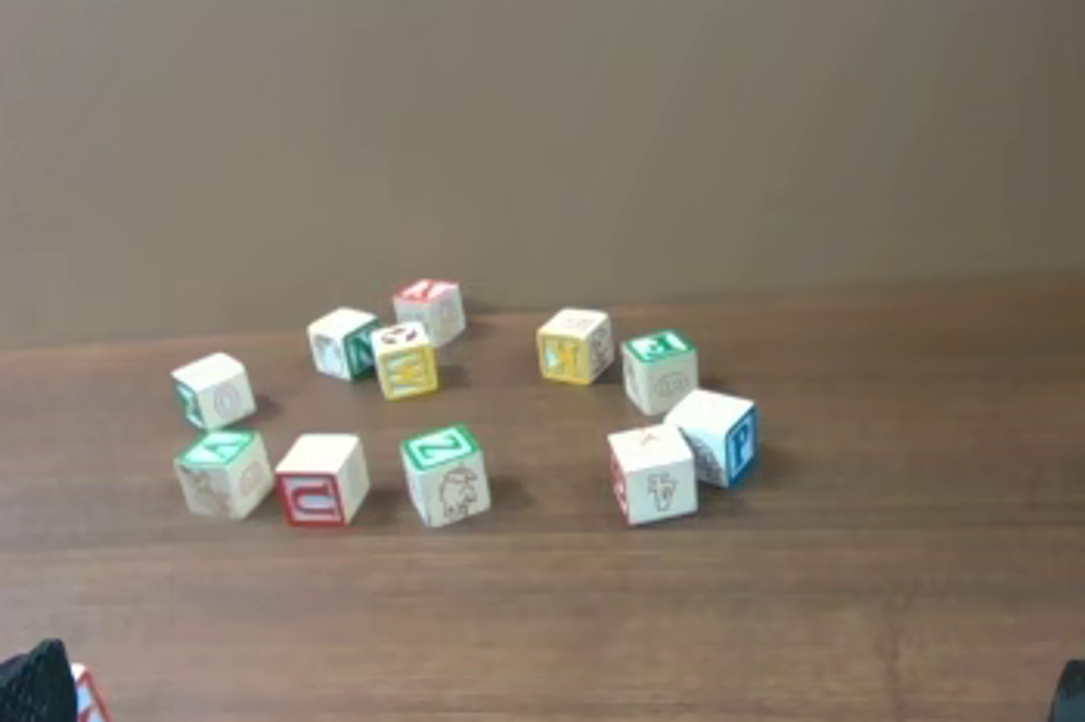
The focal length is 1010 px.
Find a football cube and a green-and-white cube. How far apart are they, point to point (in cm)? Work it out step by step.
Football cube: pixel (711, 416), depth ≈ 44.0 cm
Green-and-white cube: pixel (441, 450), depth ≈ 44.3 cm
Difference in the image plane ≈ 11.9 cm
Depth difference = 44.3 − 44.0 = 0.3 cm
Total distance = √(difference in the image plane² + depth difference²) = √(11.9² + 0.3²) = 11.9 cm
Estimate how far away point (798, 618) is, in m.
0.364
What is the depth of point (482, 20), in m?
0.570
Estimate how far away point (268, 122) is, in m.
0.606
